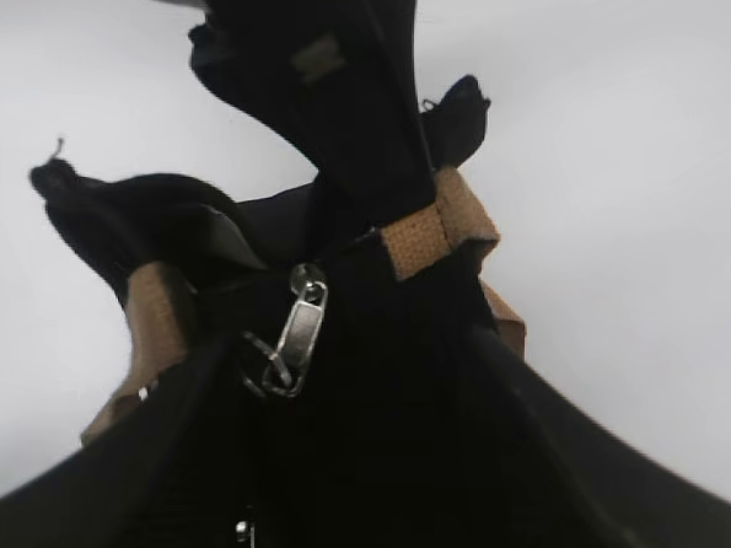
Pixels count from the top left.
the spot at pixel (417, 140) camera distance ... 5.7in.
the zipper at pixel (300, 328) depth (from camera) ... 5.8in.
the spot at pixel (680, 347) depth (from camera) ... 14.2in.
estimated depth of the spot at pixel (75, 320) ... 13.2in.
estimated depth of the spot at pixel (446, 364) ... 6.0in.
straight-line distance the zipper at pixel (300, 328) to the spot at pixel (318, 135) ... 1.8in.
Euclidean the spot at pixel (532, 164)–the spot at pixel (424, 68) ... 3.7in.
the spot at pixel (318, 135) z distance from camera ... 5.5in.
